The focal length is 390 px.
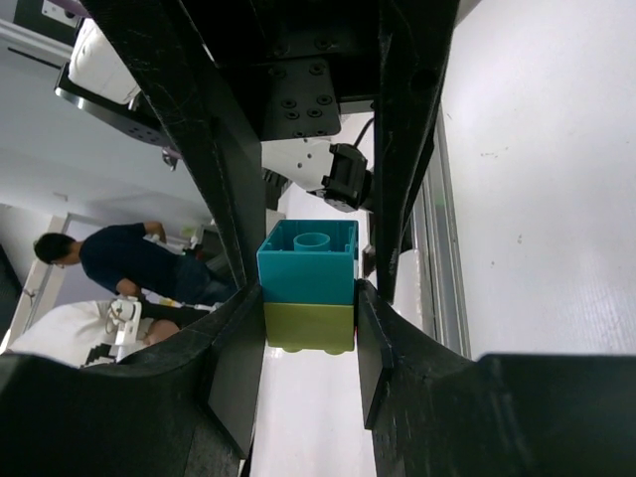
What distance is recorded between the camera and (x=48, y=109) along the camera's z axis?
7.596 feet

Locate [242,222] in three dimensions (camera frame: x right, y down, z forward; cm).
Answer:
(-3.0, -0.5, 14.2)

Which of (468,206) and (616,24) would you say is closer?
(616,24)

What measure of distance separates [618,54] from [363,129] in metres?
0.449

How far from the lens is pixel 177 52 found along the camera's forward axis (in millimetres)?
110

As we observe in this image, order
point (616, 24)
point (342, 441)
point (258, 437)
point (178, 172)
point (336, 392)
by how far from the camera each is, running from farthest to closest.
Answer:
point (178, 172) → point (258, 437) → point (336, 392) → point (342, 441) → point (616, 24)

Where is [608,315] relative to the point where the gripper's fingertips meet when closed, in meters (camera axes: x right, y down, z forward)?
(0.238, 0.047, 0.168)

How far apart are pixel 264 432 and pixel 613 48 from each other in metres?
0.889

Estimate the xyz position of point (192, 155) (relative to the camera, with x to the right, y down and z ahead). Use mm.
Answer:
(-44, -26, 128)

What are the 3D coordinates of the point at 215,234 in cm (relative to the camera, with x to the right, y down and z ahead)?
(-84.1, -1.2, 294.2)

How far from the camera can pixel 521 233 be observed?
0.412 meters

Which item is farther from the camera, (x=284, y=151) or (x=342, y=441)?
(x=342, y=441)

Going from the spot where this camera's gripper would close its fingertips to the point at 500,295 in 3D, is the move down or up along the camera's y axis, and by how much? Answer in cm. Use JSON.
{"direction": "down", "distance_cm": 4.5}

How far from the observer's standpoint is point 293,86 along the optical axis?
152 millimetres

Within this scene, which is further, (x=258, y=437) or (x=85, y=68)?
(x=258, y=437)

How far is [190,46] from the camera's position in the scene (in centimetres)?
11.2

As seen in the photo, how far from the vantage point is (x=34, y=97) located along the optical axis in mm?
2276

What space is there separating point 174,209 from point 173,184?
9.10 inches

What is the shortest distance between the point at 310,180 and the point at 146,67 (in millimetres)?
417

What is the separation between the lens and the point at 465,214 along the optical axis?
0.493 m

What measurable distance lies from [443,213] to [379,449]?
0.483 m

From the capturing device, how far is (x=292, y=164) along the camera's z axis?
508 millimetres

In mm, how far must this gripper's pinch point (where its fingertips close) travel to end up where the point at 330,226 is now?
24

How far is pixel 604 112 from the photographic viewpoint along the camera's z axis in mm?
364

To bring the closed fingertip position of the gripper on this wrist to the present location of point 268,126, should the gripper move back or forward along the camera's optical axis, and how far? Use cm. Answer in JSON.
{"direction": "forward", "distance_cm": 2.7}

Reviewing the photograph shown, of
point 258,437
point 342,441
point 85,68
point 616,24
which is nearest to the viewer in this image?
point 85,68

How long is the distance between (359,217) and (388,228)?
0.596 meters
